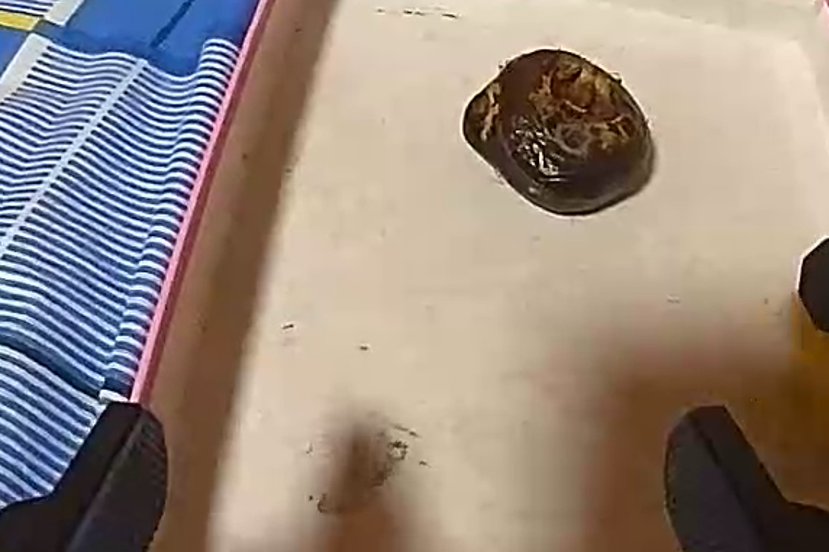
The true width of the dark brown hairy round fruit at (568,139) is 4.9 centimeters.
The distance from the camera to the dark brown hairy round fruit at (568,139) comes out to 22.9 centimeters.
